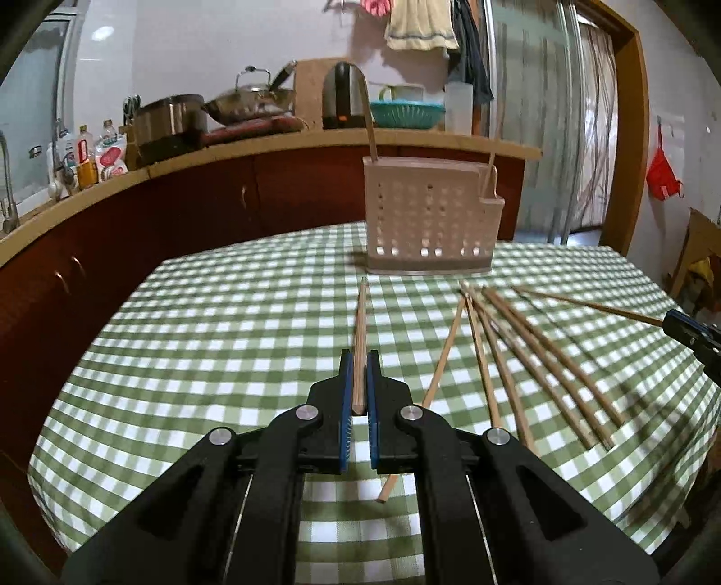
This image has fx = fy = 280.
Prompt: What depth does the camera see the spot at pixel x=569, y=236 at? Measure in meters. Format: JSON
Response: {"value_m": 1.648}

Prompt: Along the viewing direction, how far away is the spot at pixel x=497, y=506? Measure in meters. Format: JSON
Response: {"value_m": 0.044}

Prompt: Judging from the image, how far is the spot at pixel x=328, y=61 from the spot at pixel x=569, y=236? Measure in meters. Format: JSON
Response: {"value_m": 1.981}

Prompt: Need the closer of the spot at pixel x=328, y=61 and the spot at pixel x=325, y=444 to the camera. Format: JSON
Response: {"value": "spot at pixel x=325, y=444"}

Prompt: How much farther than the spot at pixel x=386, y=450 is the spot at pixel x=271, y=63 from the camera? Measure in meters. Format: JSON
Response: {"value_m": 0.796}

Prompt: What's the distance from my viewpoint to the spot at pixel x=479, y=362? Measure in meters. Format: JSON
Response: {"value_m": 0.230}

